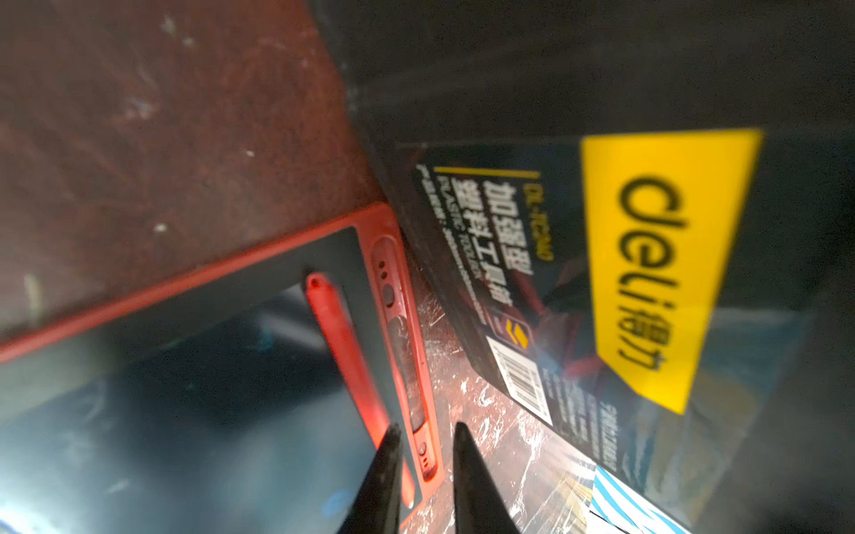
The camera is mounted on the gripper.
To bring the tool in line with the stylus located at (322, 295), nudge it left.
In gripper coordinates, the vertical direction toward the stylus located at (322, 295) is up.
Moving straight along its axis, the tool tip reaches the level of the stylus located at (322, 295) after 1.2 centimeters.
